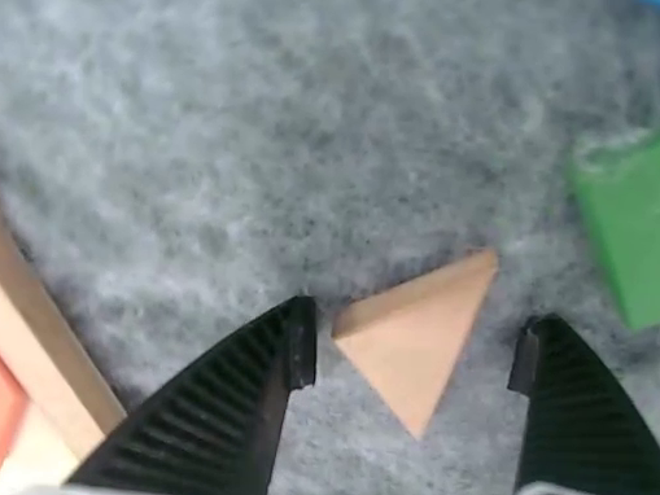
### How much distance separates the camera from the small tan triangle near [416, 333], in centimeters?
In camera coordinates, the small tan triangle near [416, 333] has a depth of 11.1 centimeters.

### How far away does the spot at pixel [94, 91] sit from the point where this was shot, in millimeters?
Along the camera's viewing axis, the spot at pixel [94, 91] is 95 millimeters out.

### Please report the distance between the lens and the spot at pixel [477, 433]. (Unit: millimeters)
The spot at pixel [477, 433] lies at roughly 134 millimeters from the camera.

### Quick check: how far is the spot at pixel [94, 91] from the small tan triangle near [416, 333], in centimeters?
Going straight from the spot at pixel [94, 91] to the small tan triangle near [416, 333] covers 7.0 centimeters.

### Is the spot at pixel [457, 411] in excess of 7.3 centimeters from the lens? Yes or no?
yes

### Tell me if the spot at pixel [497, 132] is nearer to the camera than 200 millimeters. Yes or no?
yes

